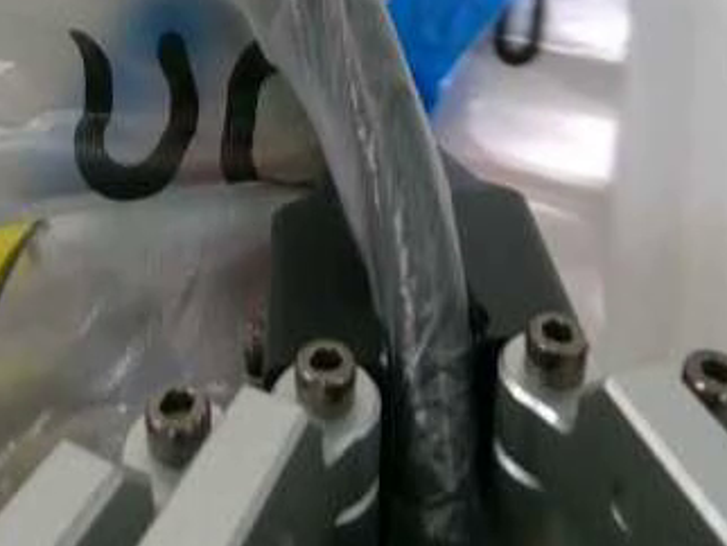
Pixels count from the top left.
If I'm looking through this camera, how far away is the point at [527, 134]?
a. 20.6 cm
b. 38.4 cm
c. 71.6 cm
b
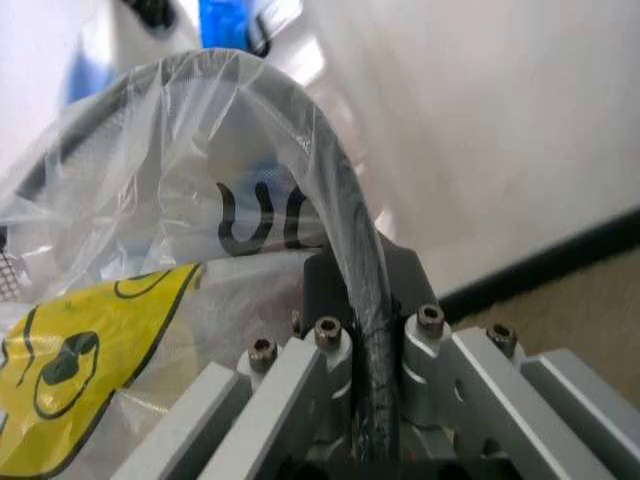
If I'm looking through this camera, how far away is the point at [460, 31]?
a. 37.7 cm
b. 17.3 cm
a
